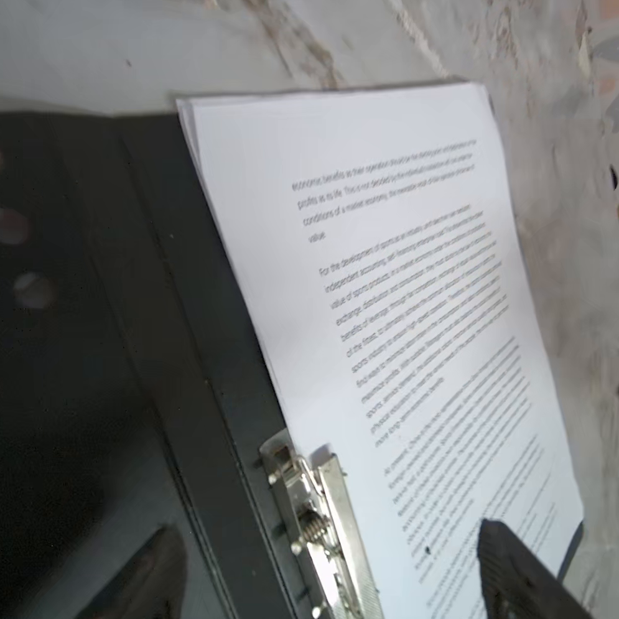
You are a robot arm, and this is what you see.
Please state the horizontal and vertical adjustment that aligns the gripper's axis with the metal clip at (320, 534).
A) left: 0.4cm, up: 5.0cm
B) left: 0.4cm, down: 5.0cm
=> B
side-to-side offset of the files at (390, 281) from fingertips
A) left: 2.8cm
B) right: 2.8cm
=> B
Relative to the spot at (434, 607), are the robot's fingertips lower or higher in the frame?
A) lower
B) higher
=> B
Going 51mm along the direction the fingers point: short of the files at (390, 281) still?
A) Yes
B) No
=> A
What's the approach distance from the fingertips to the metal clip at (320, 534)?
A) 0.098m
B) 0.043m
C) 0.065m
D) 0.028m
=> B
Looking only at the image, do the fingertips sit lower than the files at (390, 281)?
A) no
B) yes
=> B
